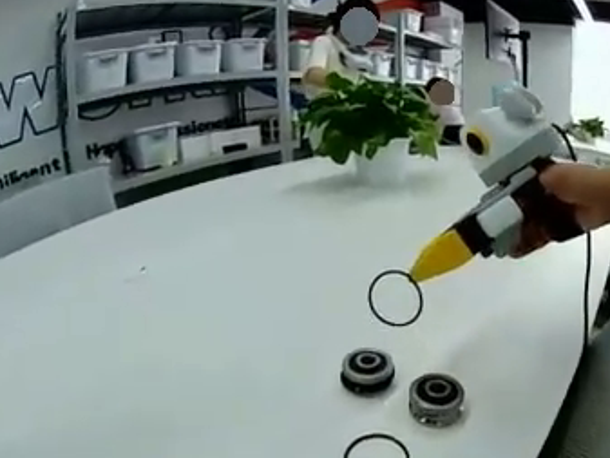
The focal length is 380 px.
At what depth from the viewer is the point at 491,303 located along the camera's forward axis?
1.277ft

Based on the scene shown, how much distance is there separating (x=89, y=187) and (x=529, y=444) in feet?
4.179

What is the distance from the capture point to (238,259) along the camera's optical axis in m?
0.584

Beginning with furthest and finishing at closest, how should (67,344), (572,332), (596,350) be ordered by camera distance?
(67,344), (572,332), (596,350)

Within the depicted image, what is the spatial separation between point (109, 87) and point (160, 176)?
2.146ft

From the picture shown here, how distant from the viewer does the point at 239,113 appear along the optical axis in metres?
3.012

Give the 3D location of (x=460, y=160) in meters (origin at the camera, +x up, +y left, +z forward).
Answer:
(0.284, -0.585, 1.386)

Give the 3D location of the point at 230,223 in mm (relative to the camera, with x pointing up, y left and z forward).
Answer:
(14, 152, 775)

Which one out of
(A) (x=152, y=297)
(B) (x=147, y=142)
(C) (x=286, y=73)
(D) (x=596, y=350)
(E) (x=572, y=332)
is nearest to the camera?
(D) (x=596, y=350)

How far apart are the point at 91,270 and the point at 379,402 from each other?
0.589 metres

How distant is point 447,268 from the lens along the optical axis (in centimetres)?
26.7

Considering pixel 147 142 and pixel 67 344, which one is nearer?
pixel 67 344

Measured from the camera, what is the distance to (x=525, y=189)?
0.260 m

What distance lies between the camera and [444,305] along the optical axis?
0.397m

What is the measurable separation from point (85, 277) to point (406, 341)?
0.561m

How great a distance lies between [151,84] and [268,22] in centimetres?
137.3

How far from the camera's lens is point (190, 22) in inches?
99.59

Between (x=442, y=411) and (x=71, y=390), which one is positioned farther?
(x=71, y=390)

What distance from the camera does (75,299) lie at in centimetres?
52.7

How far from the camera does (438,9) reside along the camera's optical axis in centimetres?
409.1

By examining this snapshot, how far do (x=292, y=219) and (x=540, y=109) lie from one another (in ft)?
1.768

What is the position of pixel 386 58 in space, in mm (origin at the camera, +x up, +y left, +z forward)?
(1741, -722, 3549)

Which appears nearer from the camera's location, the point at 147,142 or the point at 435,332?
the point at 435,332
